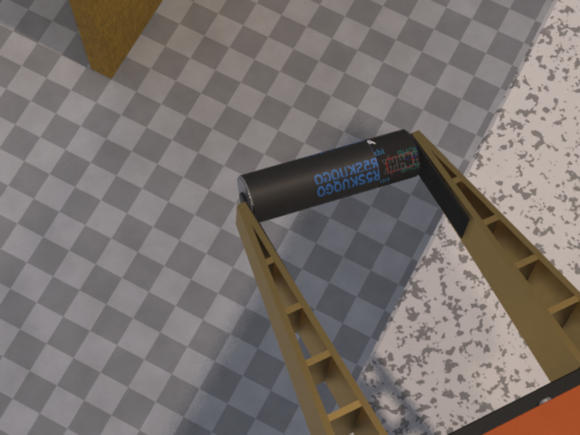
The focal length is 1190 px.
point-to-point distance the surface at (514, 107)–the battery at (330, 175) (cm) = 19.4
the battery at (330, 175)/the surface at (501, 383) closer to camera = battery at (330, 175)
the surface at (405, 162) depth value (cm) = 43.4
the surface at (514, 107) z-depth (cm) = 59.0
